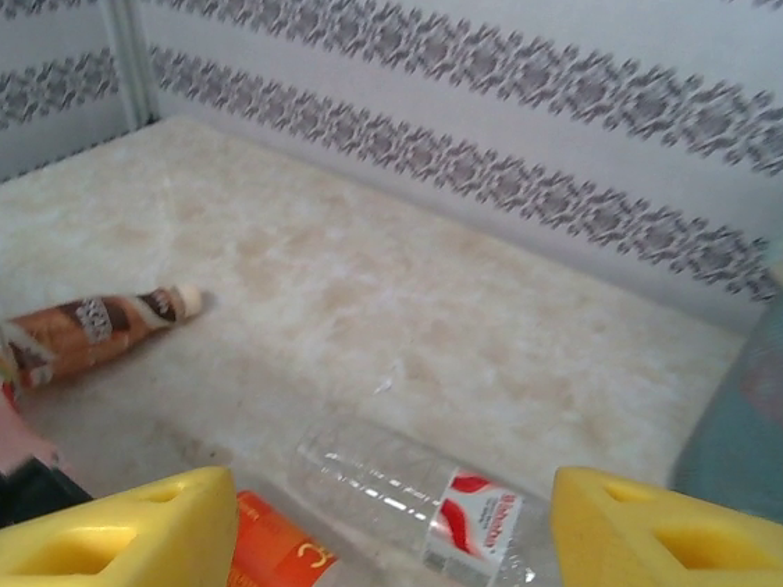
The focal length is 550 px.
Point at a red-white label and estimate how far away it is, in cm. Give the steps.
Location: (470, 530)
Edge pixels: (451, 578), (492, 483)
Size in the image = √((492 − 451)² + (578 − 483)²) = 103 px
Real size ≈ 6.5 cm
Distance from the camera = focal length × real size / size in the image = 550 × 6.5 / 103 = 34.7 cm
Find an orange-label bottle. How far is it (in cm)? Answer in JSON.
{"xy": [278, 562], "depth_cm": 31.8}
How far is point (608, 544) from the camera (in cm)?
7.2
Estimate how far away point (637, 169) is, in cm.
57.3
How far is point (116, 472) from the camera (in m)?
0.414
